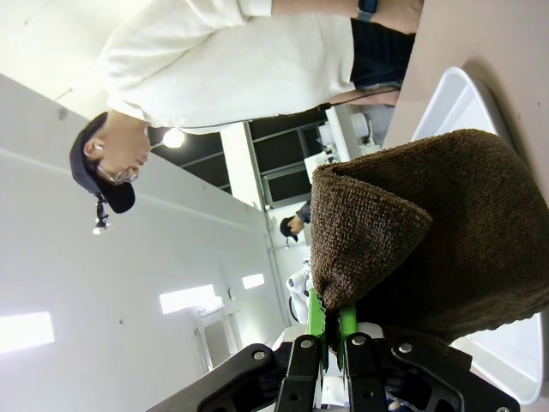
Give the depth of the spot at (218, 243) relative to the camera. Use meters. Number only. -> 3.84
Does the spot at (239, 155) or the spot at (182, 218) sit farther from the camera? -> spot at (239, 155)
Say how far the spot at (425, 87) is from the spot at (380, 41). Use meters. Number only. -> 0.25
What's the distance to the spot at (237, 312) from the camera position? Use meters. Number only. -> 3.79
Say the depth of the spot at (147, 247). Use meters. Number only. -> 2.52
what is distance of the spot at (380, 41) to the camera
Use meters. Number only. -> 0.56
